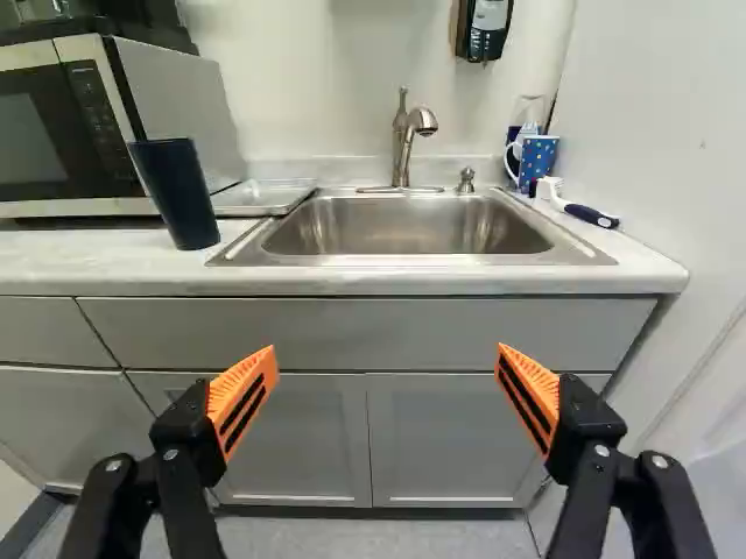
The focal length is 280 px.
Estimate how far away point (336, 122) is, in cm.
83.8
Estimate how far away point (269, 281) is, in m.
0.416
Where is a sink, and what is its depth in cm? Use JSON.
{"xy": [402, 260], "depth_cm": 43.6}
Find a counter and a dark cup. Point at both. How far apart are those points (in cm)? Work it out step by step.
Counter: pixel (105, 263), depth: about 45.0 cm
Dark cup: pixel (178, 197), depth: about 43.8 cm
Difference in the image plane: about 16.9 cm
Depth difference = 45.0 - 43.8 = 1.2 cm
Distance = sqrt(difference in the image plane^2 + depth difference^2) = sqrt(16.9^2 + 1.2^2) = 16.9 cm
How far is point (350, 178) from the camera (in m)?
0.892
